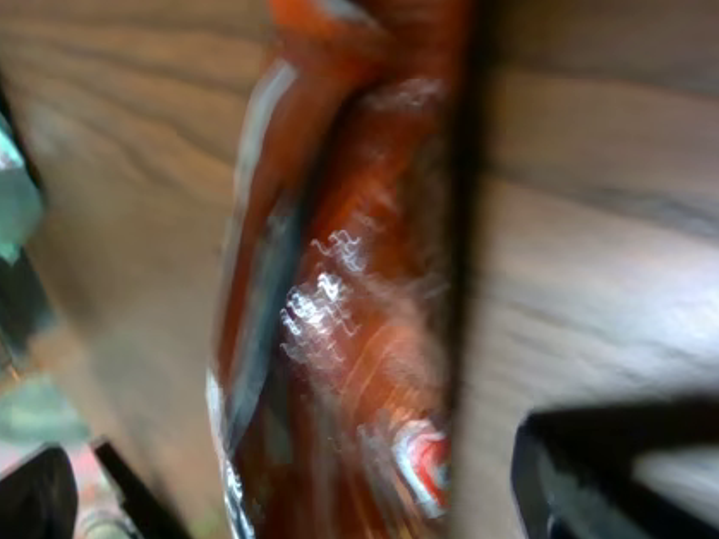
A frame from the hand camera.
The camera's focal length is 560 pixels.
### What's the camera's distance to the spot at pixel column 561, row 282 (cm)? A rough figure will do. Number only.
8

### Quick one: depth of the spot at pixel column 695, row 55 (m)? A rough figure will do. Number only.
0.06

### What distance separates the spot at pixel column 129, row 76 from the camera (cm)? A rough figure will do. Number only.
14

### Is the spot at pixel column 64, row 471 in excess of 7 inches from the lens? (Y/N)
N

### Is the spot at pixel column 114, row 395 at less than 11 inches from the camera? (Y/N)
N

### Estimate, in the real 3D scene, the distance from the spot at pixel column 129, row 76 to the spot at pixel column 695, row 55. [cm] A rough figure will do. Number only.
13

